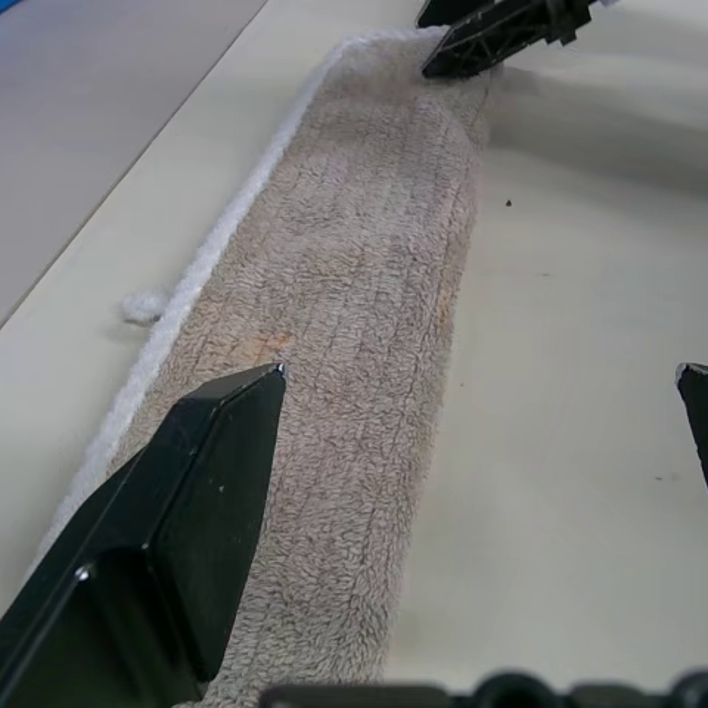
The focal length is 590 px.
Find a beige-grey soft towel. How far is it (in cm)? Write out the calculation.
Position in the image: (334, 280)
Endpoints: (153, 332), (440, 396)
Size in the image = √((440 − 153)² + (396 − 332)²) = 294 px
Physical size ≈ 11.1 cm
Distance = focal length × physical size ÷ size in the image = 590 × 11.1 ÷ 294 = 22.3 cm
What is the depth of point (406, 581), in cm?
17.2
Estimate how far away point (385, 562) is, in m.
0.174
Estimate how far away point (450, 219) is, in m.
0.261
